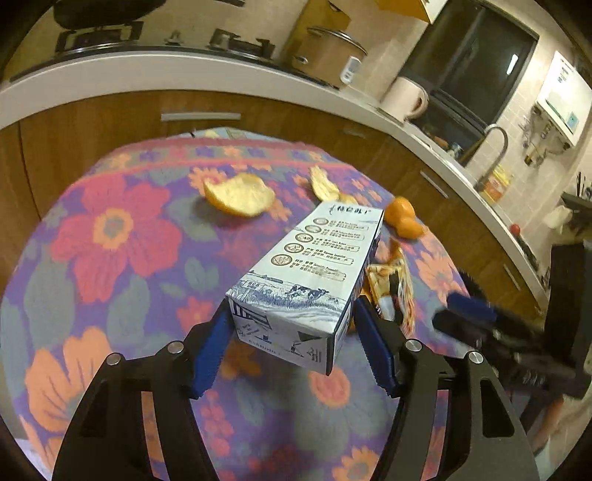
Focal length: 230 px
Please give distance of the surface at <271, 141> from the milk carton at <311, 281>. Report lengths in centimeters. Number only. 31
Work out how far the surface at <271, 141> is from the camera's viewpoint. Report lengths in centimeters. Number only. 35
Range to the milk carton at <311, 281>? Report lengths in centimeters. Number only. 11
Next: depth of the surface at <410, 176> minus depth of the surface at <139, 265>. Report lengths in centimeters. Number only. 65
